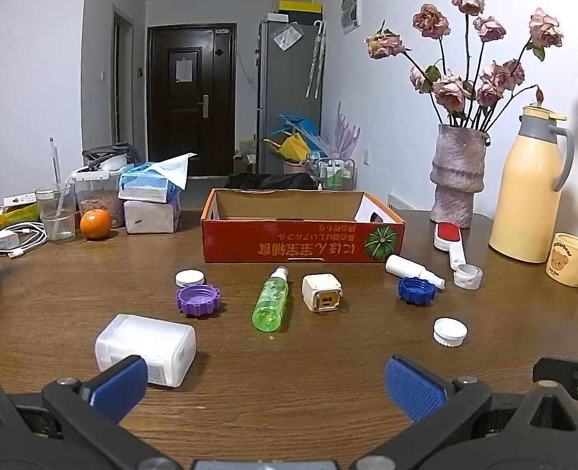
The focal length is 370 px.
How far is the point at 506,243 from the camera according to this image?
0.692 meters

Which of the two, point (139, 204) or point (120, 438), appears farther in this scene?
point (139, 204)

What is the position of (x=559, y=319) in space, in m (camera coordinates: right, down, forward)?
(0.425, 0.120, 0.463)

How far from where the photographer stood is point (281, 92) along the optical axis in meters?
3.181

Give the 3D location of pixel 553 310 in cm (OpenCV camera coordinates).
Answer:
(43.0, 11.1, 48.6)

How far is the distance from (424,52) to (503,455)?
1718 mm

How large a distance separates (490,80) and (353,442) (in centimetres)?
73.1

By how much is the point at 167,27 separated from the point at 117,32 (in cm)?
97.6

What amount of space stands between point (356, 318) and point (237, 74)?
15.816ft

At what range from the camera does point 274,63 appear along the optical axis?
3.084m

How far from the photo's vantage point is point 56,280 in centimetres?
50.1

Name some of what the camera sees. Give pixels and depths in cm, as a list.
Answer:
- brown wood-grain bench (294, 383): 33.9 cm
- red cardboard box (302, 243): 59.5 cm
- small spray bottle (271, 300): 42.7 cm

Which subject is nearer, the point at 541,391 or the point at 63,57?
the point at 541,391

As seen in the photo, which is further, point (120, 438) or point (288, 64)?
point (288, 64)

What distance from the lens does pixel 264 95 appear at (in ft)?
10.378

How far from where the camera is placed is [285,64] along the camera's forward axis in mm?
3100

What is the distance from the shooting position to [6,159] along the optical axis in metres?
2.418

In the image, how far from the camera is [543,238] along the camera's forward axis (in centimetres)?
64.9
